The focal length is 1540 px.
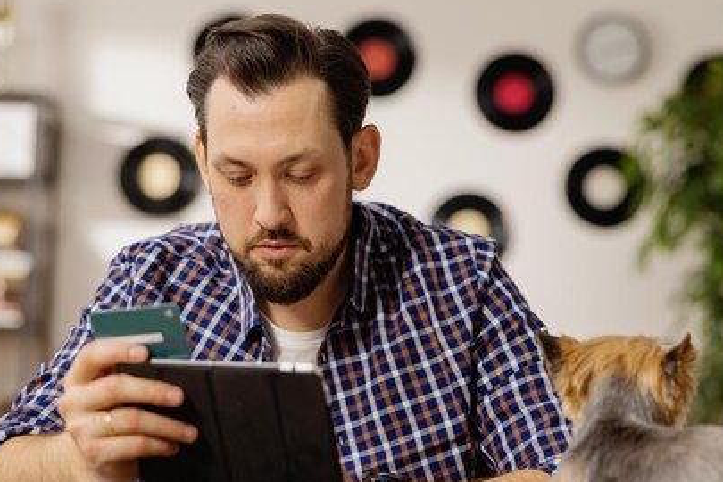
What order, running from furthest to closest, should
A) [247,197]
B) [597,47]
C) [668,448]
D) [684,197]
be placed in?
[597,47]
[684,197]
[247,197]
[668,448]

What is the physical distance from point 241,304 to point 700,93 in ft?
12.2

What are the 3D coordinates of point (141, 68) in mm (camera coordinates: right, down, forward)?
(-916, -719, 6465)

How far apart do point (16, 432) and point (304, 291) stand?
0.41 meters

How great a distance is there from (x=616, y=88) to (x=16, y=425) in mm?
4742

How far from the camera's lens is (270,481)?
146cm

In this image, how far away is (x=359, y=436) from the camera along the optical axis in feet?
6.88

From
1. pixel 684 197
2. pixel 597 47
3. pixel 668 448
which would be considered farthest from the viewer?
pixel 597 47

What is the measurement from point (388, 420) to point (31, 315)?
14.3ft

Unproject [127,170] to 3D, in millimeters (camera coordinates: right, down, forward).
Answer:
(-968, -292, 6418)

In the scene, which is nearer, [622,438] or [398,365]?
[622,438]

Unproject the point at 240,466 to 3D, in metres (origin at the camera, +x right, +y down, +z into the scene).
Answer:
(-0.11, 0.21, 1.46)

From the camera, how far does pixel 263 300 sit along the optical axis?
2.15m

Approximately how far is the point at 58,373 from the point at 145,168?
175 inches

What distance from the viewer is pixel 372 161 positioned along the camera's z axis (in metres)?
2.21

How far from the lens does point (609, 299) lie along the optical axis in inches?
246

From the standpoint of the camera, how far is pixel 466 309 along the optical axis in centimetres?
217

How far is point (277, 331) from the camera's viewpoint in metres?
2.19

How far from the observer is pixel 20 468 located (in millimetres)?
1793

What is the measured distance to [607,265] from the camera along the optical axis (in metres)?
6.28

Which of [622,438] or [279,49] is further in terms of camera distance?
[279,49]

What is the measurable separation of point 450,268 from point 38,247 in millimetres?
4415
